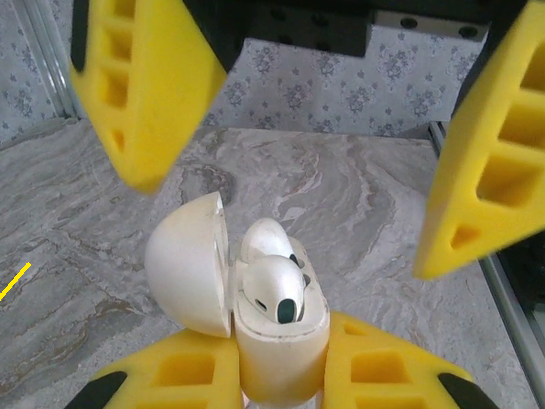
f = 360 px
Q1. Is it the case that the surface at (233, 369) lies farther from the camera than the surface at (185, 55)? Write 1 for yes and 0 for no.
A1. 0

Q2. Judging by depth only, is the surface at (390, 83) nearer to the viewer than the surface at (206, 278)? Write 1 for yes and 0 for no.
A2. 0

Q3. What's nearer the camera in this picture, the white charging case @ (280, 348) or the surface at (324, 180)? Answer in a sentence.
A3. Comparing how far the white charging case @ (280, 348) and the surface at (324, 180) are from the camera, the nearer is the white charging case @ (280, 348).

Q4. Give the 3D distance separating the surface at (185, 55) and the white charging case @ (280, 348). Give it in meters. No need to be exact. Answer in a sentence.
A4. A string stretched from the surface at (185, 55) to the white charging case @ (280, 348) would measure 0.09 m.

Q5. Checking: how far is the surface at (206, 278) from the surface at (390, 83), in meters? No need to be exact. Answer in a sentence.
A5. The segment joining the surface at (206, 278) and the surface at (390, 83) has a length of 0.65 m.

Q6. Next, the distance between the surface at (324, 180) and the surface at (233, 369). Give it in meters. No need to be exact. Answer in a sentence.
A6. From the surface at (324, 180) to the surface at (233, 369) it is 0.45 m.

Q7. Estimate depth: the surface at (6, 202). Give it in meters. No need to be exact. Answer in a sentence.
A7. The scene depth at the surface at (6, 202) is 0.47 m.

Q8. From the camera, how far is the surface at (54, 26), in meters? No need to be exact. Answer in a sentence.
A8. The depth of the surface at (54, 26) is 0.67 m.

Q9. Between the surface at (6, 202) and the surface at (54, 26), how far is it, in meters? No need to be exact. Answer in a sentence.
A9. The actual distance between the surface at (54, 26) and the surface at (6, 202) is close to 0.39 m.

